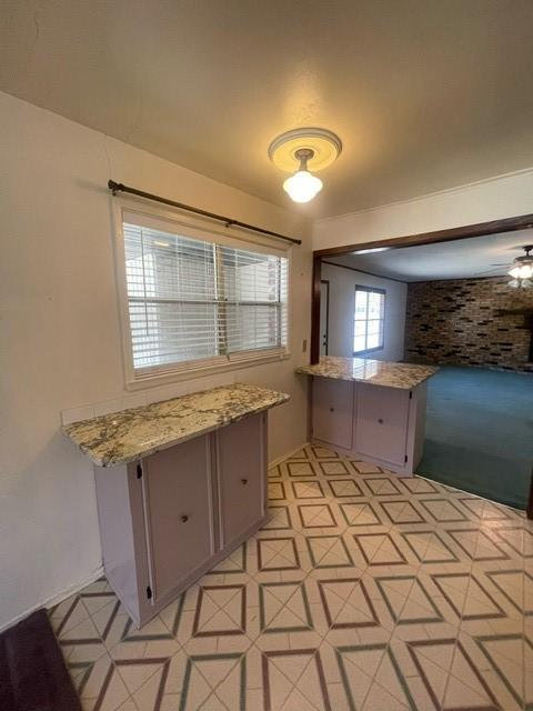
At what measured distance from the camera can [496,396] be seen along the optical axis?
5098 millimetres

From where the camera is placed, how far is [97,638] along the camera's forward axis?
1.33 metres

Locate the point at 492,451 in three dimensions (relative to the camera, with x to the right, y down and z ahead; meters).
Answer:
(2.39, 1.01, 3.10)

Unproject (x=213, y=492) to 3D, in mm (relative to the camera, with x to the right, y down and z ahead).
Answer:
(-300, 780, 1670)

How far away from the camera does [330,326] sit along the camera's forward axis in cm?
507

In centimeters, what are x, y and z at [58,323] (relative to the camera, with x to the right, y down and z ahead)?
(-101, -15, 142)

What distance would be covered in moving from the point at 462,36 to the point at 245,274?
1.66m

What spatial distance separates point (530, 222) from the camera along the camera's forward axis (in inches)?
74.5

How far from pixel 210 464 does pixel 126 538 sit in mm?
498

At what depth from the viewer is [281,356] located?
273 centimetres

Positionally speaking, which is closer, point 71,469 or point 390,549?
point 71,469

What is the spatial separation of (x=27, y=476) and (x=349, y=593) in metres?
1.70

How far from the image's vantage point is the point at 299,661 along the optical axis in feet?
4.03

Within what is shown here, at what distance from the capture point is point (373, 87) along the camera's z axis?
1184 mm

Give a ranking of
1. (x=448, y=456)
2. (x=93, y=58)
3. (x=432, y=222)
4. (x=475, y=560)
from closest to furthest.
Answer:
(x=93, y=58) → (x=475, y=560) → (x=432, y=222) → (x=448, y=456)

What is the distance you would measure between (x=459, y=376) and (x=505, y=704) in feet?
21.8

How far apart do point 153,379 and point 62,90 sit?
4.53ft

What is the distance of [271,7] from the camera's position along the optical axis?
2.87 feet

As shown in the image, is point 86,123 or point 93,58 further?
point 86,123

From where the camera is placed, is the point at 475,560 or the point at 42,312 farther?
the point at 475,560

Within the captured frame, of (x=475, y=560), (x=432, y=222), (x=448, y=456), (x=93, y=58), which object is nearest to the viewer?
(x=93, y=58)

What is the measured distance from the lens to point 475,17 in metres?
0.90

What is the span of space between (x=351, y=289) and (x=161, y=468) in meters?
5.03
